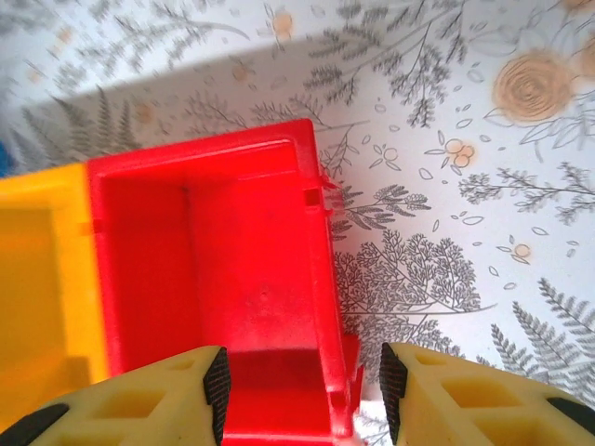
(1) depth of point x=171, y=90
Measure in mm.
Solution: 259
(2) If I'm looking through this camera, how far away is point x=508, y=39 in mm?
Solution: 207
(3) How far is point x=232, y=91 from me, looking through this camera in mm?
Solution: 248
(4) How much farther off is point x=114, y=137 than point x=559, y=295 in mm?
Solution: 67
(5) From this vantage point, how far off is point x=179, y=25 in mm?
Solution: 256
(6) How far apart, point to point, are point x=171, y=90 and point x=114, y=137 in mm?
Solution: 57
(7) Point x=259, y=72 — depth in mm?
Solution: 243
